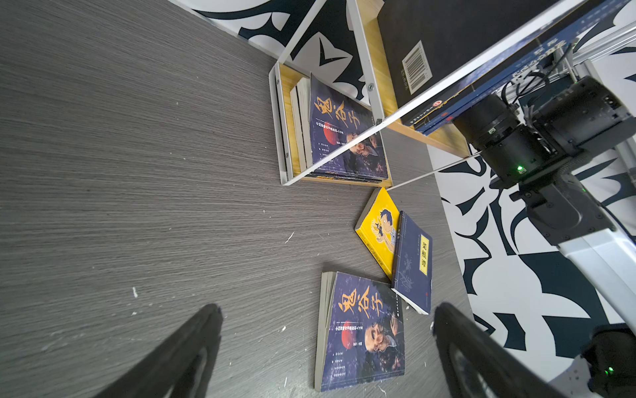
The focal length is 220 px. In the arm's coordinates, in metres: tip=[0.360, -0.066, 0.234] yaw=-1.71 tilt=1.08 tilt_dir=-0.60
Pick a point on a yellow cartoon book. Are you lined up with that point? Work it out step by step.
Yellow cartoon book: pixel (376, 226)
Spot straight below the gripper: (196, 311)
Offset right in the image ≈ 0.320 m
Offset up in the image ≈ 0.150 m
Image right, in the arm's axes = (cos(yaw), sin(yaw)) = (cos(-1.71), sin(-1.71)) = (-0.139, -0.990)
Image up, in the arm's axes = (-sin(yaw), cos(yaw)) = (0.990, -0.139)
Move = offset right × image right + offset up × image up = 0.320 × (-0.139, -0.990) + 0.150 × (0.990, -0.139) = (0.104, -0.338) m
Target = tip + move = (0.360, -0.066) + (0.104, -0.338) = (0.464, -0.404) m
Length of the move = √(0.104² + (-0.338)²) = 0.354 m
Lined up (within 0.02 m)? 0.354 ≥ 0.02, so no
